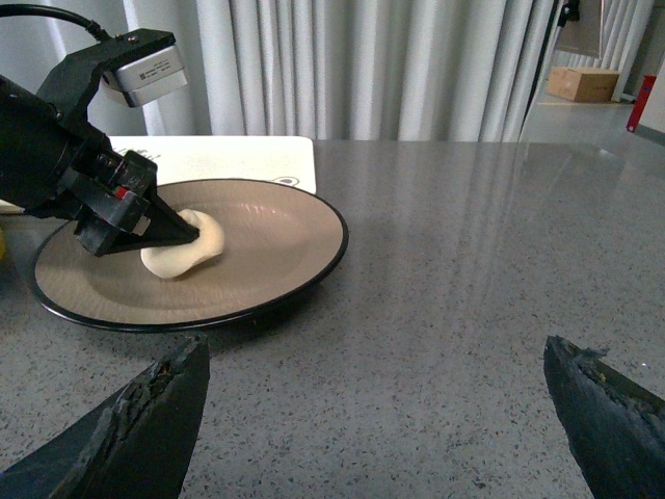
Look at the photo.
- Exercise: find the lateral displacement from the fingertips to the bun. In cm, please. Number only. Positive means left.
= 11.1
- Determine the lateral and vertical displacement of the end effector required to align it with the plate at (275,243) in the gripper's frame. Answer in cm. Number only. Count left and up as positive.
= (5.6, -9.6)
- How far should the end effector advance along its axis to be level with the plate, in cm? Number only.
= 22.9
